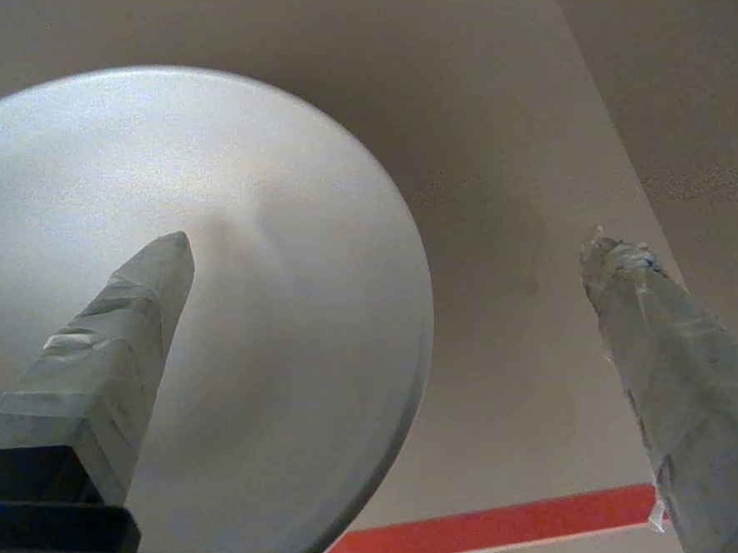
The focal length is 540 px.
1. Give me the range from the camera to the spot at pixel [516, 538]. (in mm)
152
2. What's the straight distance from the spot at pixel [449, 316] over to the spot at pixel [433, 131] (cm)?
7.7
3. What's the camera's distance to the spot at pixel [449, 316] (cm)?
17.9
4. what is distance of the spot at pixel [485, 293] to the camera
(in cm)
18.3
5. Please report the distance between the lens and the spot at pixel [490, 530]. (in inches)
6.0
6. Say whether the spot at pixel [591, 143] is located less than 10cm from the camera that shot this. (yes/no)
no
